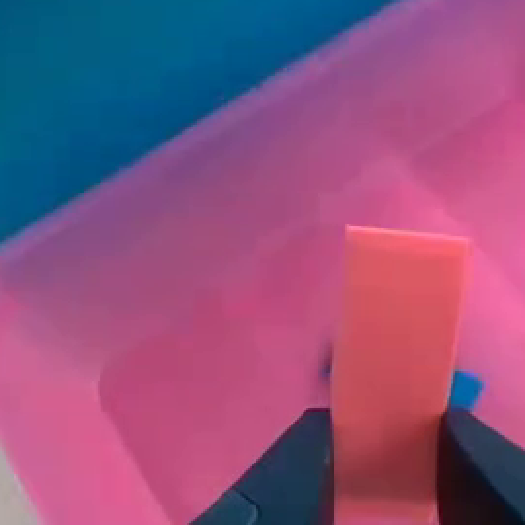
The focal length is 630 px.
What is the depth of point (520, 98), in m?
0.259
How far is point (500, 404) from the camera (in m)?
0.217
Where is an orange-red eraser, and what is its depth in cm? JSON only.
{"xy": [393, 356], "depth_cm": 9.6}
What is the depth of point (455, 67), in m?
0.266
